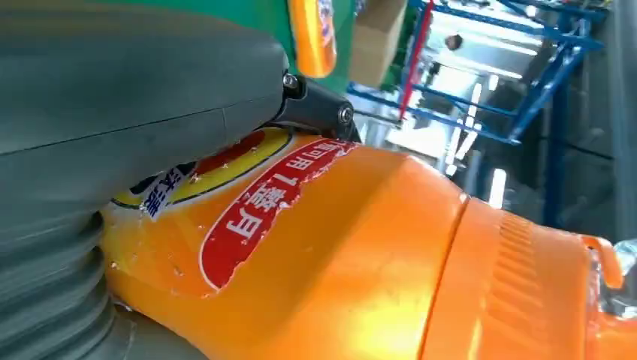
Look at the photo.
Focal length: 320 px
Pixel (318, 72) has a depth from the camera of 62.6 centimeters.
